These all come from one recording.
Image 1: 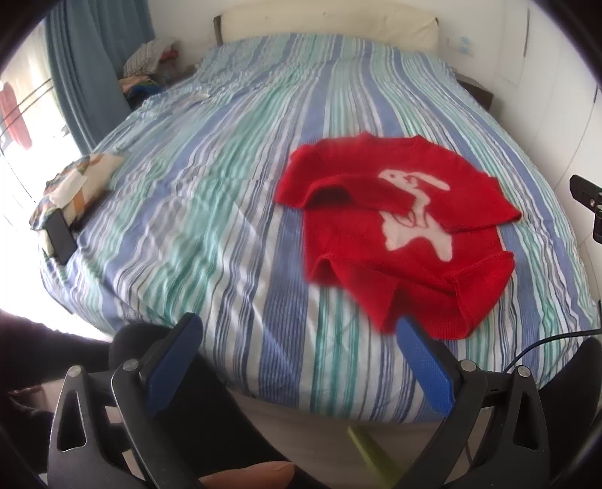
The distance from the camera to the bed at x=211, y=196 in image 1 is 15.4 inches.
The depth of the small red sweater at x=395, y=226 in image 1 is 12.3 inches.
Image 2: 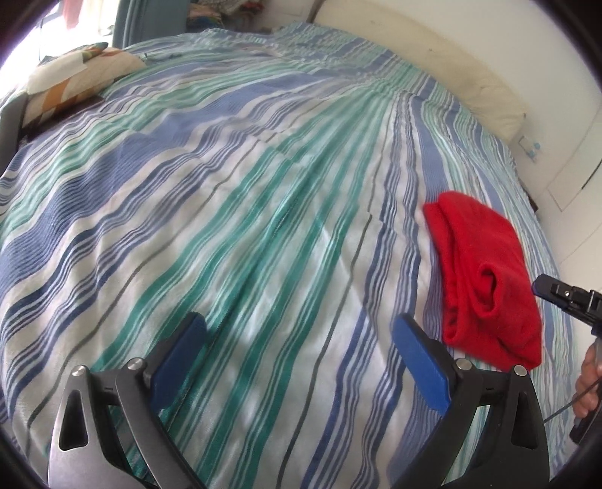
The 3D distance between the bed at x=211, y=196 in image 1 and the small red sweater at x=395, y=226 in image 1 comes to 12.3 inches.
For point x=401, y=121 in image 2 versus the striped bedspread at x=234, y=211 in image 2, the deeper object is point x=401, y=121 in image 2.
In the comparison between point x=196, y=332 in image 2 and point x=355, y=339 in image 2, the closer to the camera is point x=196, y=332 in image 2.
